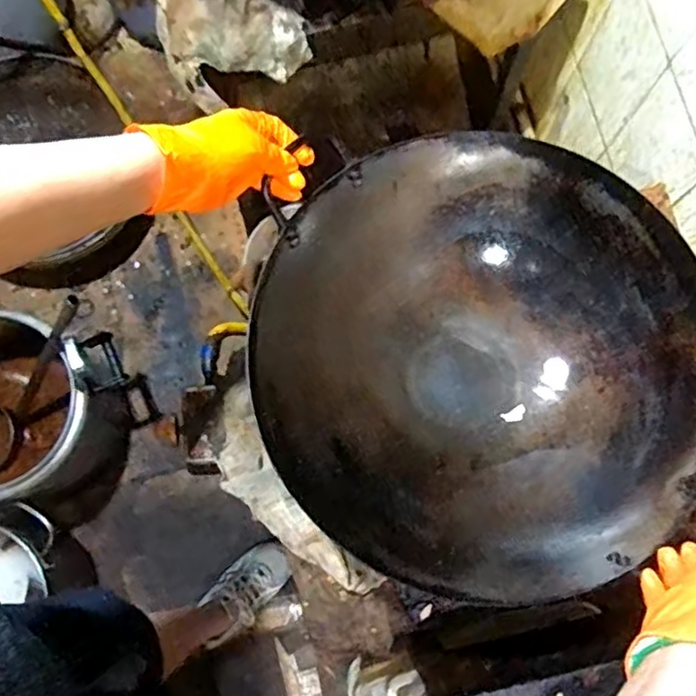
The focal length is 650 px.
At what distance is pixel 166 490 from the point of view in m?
1.428

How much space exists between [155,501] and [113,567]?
0.171 m

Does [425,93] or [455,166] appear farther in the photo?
[425,93]

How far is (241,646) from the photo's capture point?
1342mm

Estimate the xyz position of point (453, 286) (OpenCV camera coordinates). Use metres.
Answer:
(0.122, -0.070, 0.754)

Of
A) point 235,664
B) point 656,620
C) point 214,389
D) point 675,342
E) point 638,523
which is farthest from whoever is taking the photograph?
point 235,664

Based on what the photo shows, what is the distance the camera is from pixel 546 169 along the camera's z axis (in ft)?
2.300

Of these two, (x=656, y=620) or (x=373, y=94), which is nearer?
(x=656, y=620)

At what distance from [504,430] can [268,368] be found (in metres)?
0.281

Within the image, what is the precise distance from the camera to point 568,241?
0.722 metres

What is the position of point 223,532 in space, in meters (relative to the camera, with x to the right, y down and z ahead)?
(-0.293, 0.432, 1.505)

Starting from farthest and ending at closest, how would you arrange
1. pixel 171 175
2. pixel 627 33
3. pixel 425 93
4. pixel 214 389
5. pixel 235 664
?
pixel 425 93 → pixel 235 664 → pixel 627 33 → pixel 214 389 → pixel 171 175

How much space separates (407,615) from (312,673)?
2.425 ft

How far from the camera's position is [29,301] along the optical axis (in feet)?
4.952

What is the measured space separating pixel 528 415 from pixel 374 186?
0.302 meters

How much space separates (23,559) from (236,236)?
0.827 meters

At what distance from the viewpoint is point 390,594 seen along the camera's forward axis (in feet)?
2.318

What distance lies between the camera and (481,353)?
749 mm

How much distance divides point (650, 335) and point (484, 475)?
0.226 metres

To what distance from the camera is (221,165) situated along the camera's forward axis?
0.521 m

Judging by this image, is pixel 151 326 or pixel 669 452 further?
pixel 151 326

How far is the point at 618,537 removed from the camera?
0.582 m

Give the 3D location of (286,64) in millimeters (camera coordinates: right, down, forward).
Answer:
(-85, -387, 898)
